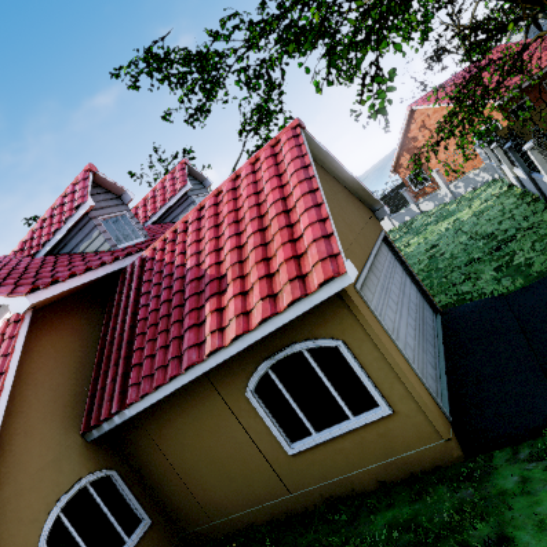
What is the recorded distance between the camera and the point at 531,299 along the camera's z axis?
10.4 meters

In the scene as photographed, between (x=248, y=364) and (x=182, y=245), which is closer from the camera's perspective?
(x=248, y=364)

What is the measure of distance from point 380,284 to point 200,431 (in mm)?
4508

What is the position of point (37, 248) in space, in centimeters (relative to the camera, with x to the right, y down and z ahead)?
(-730, -76, 1294)

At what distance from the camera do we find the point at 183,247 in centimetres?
959

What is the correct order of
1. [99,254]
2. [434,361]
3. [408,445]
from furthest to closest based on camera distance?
[99,254] → [434,361] → [408,445]

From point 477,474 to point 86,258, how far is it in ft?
32.4

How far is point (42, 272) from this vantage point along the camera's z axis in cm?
1039

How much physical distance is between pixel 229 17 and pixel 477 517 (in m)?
13.0

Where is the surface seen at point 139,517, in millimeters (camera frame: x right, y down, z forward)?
(-2716, 4929, 8515)

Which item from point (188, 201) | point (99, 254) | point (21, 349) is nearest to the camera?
point (21, 349)

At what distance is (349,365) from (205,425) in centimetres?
301

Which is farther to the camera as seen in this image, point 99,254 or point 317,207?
point 99,254

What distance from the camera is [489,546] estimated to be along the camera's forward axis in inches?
203

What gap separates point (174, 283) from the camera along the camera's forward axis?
9011mm

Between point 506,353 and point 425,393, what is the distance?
2590mm

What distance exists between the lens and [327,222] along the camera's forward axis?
6771 millimetres

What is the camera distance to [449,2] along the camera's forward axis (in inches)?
1661

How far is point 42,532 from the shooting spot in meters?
6.91

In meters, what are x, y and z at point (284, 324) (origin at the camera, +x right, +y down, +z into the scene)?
(0.14, 0.82, 7.04)

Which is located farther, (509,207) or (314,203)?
(509,207)

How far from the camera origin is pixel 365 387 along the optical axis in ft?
22.8

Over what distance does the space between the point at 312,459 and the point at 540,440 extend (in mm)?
3314
